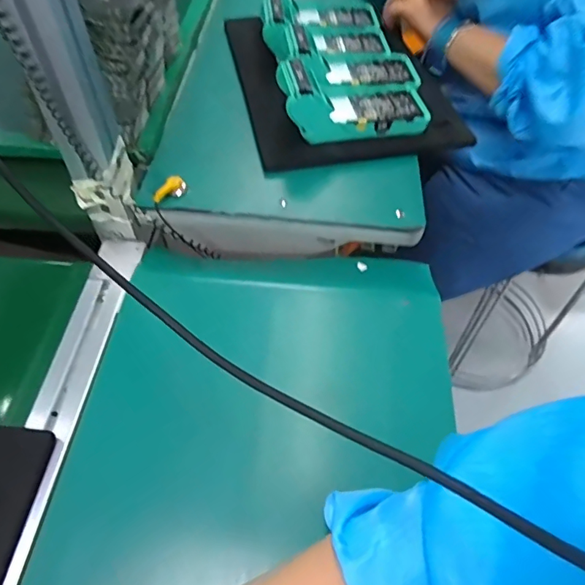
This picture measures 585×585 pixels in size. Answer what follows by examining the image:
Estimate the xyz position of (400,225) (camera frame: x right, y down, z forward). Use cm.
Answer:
(10.8, -6.7, 48.0)

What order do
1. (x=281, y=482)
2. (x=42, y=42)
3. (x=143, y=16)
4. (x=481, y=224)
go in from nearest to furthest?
(x=42, y=42) < (x=143, y=16) < (x=281, y=482) < (x=481, y=224)

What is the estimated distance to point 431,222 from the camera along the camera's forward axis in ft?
2.507

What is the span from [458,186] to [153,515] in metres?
0.614

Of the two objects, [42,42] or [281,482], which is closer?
[42,42]

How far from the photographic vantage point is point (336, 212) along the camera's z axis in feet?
1.621

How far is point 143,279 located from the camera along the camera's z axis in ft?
1.547

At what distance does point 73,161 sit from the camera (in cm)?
41.2

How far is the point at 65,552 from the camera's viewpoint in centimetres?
33.8

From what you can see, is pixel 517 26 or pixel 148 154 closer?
pixel 148 154

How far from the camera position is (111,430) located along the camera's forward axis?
1.354 ft

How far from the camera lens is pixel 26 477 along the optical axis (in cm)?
34.6

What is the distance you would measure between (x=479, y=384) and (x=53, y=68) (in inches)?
46.21

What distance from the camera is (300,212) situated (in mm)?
490

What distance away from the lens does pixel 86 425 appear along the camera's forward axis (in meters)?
0.393

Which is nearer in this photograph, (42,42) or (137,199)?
(42,42)

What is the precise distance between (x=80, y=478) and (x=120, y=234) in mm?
240

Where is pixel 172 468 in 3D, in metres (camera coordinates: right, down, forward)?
(-0.114, 0.166, 0.452)

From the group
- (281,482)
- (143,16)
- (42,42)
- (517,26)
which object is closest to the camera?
(42,42)

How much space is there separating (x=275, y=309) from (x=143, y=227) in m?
0.162

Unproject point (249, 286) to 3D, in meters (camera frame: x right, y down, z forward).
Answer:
(-0.045, -0.006, 0.496)

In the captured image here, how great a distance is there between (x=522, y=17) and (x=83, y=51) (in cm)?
53.4

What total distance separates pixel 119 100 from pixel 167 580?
1.461ft
